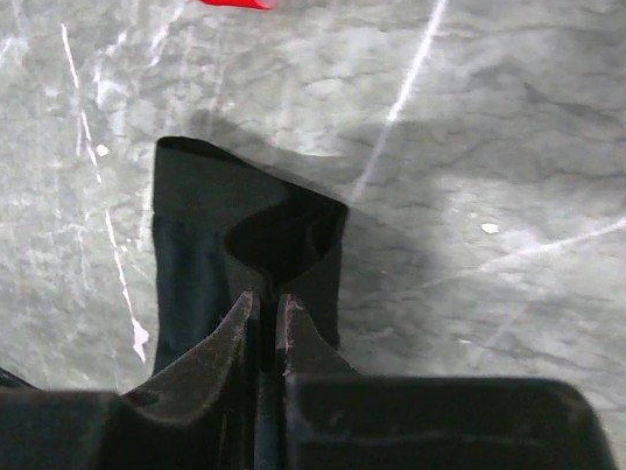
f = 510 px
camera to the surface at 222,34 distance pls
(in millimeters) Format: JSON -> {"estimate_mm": 202}
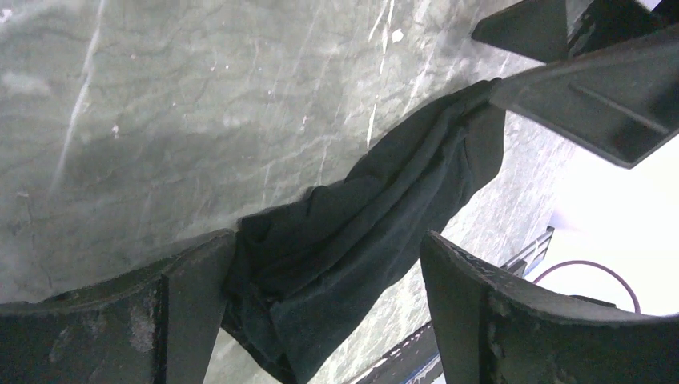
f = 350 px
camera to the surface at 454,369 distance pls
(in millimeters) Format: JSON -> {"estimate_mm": 102}
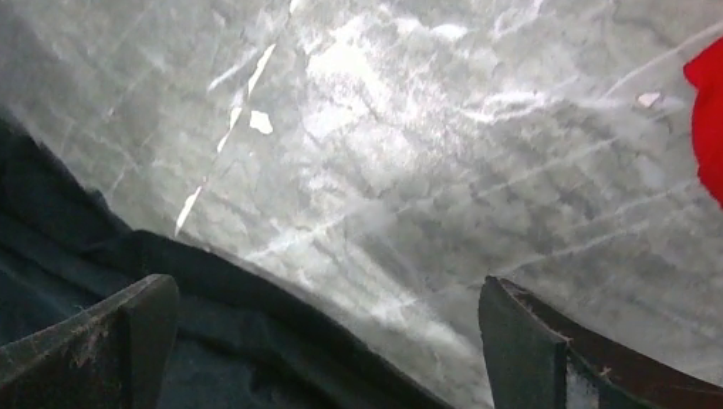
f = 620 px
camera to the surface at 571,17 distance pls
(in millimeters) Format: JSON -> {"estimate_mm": 128}
